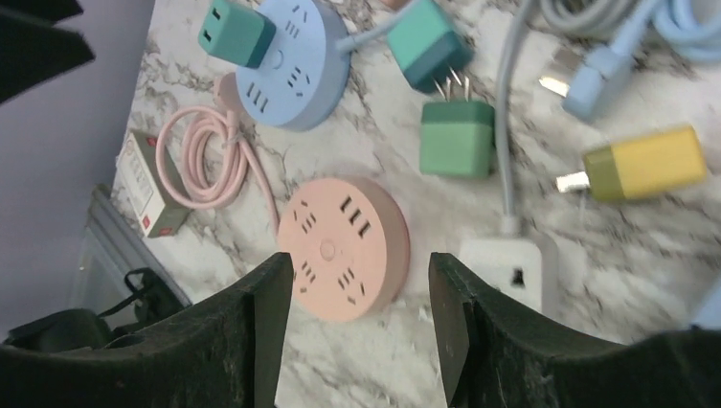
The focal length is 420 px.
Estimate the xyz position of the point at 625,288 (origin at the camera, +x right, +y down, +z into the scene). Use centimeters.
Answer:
(14.4, 4.6, 21.6)

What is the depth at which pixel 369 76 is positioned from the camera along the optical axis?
1.050 ft

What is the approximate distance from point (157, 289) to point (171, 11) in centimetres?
32.9

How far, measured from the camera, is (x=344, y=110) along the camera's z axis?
1.100 ft

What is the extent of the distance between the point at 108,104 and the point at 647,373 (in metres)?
0.679

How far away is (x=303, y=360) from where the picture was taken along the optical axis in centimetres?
36.9

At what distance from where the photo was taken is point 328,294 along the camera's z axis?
1.014 feet

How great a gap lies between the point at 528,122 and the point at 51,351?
0.437m

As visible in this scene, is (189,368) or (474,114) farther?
(474,114)

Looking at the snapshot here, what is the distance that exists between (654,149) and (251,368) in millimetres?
183

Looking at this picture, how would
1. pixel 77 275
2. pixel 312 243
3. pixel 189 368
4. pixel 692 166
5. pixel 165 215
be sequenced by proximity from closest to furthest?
pixel 189 368 → pixel 692 166 → pixel 312 243 → pixel 165 215 → pixel 77 275

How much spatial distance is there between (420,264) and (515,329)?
0.717ft

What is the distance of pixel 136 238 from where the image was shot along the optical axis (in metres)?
0.556

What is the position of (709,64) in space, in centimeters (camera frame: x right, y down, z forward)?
(17.0, -6.8, 19.3)

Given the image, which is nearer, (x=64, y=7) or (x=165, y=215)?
(x=64, y=7)

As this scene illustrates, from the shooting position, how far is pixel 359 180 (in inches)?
12.22

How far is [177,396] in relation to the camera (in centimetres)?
6.2

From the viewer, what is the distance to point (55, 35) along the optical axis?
0.618 ft

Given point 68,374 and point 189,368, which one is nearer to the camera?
point 68,374

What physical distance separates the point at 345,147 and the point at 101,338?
11.60 inches

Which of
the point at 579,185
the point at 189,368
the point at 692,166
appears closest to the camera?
the point at 189,368

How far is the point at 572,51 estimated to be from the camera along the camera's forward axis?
0.752ft

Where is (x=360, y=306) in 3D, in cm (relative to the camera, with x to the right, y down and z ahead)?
(0.0, 7.2, 29.1)
